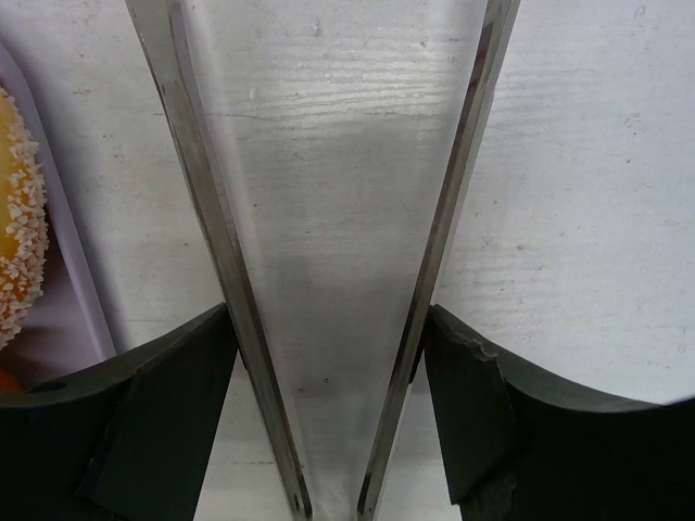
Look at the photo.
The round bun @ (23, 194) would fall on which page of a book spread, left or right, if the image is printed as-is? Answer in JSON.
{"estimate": "left"}
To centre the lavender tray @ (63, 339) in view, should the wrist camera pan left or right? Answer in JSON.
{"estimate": "left"}
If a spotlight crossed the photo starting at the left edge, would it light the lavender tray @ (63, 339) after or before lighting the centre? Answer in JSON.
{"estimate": "before"}
